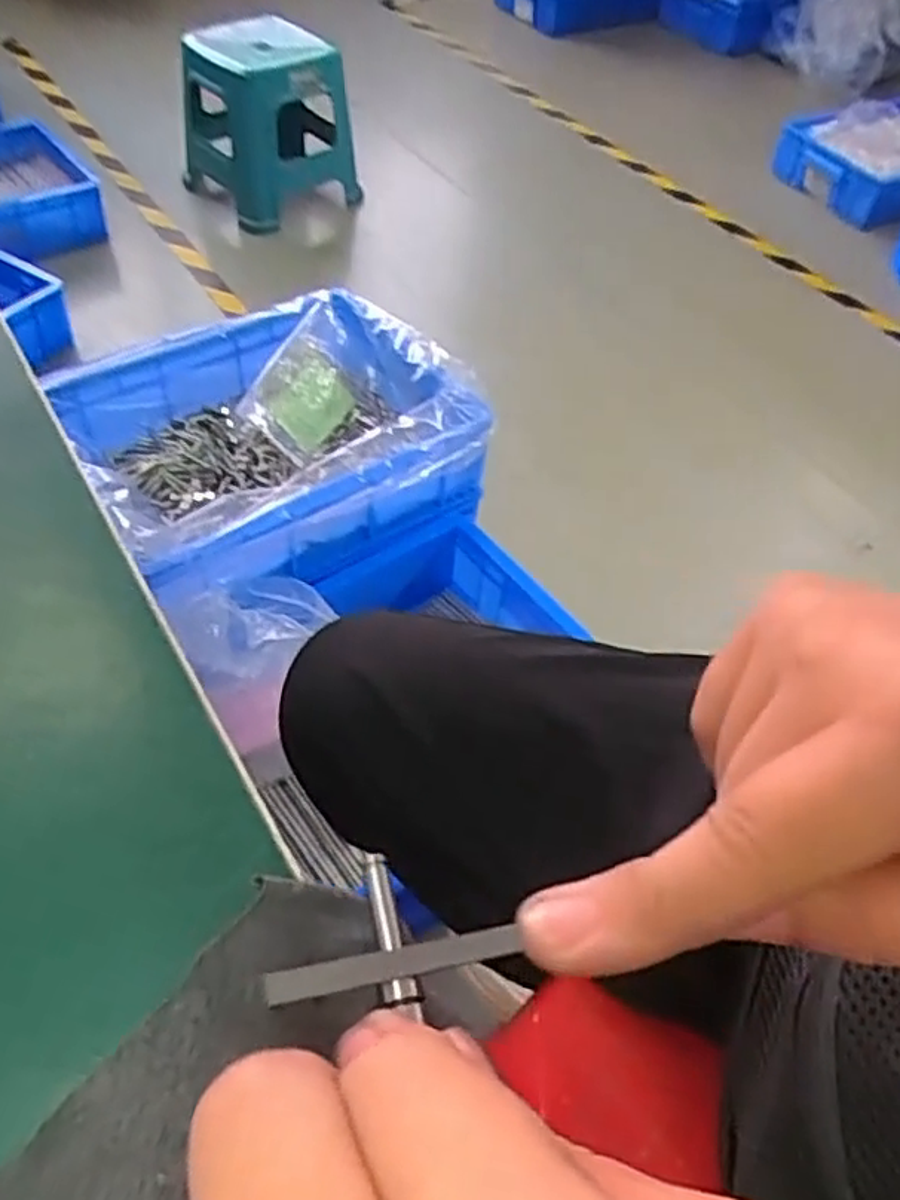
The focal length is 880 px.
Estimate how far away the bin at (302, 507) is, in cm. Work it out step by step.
Opposite edges: (102, 502), (477, 385)
Physical size parallel to the image plane ≈ 41.9 cm
Apparent size = sqrt((477 - 102)^2 + (502 - 385)^2) = 393 px
Depth = focal length * physical size / apparent size = 880 * 41.9 / 393 = 93.8 cm
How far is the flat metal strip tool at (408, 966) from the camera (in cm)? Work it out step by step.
Opposite edges: (264, 992), (520, 937)
Physical size parallel to the image plane ≈ 4.4 cm
Apparent size = sqrt((520 - 264)^2 + (992 - 937)^2) = 262 px
Depth = focal length * physical size / apparent size = 880 * 4.4 / 262 = 14.8 cm
